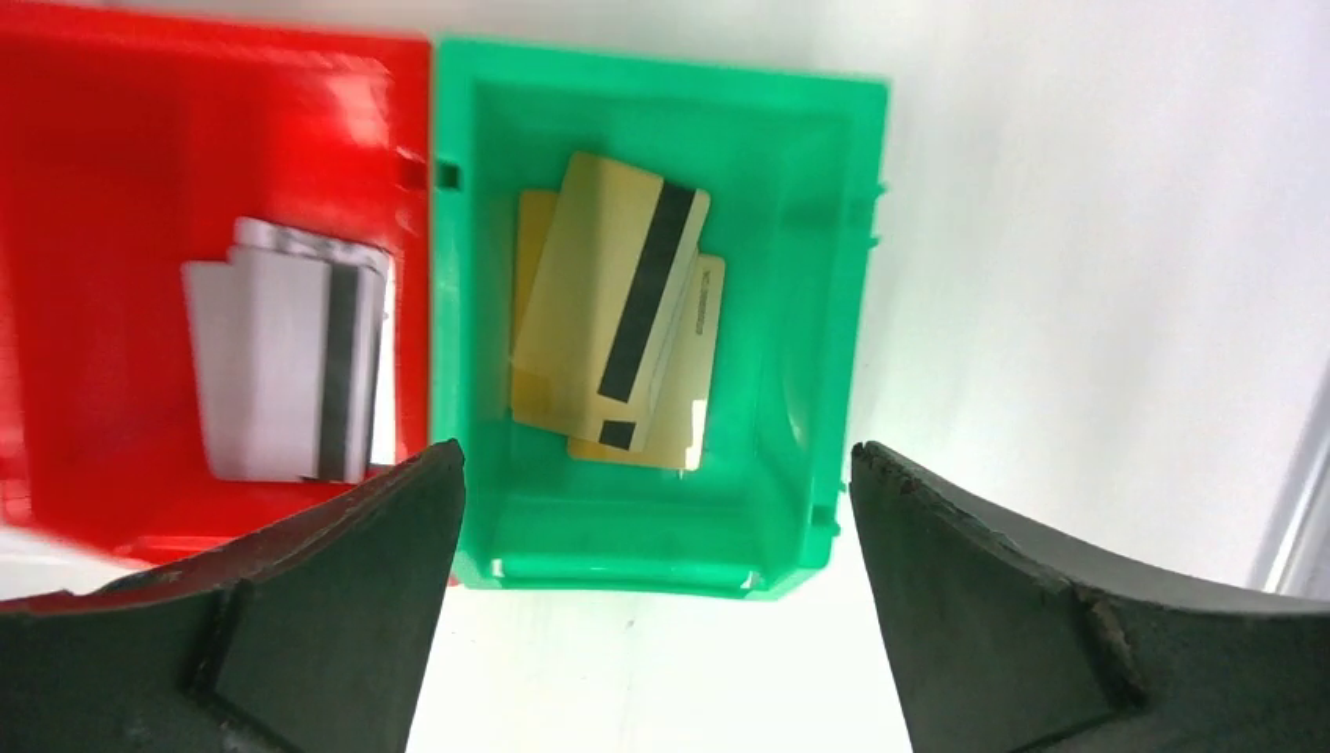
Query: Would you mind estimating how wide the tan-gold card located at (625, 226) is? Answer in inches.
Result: 2.2
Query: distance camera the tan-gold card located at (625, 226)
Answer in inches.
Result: 9.9
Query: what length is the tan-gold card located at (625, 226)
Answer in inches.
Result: 4.1
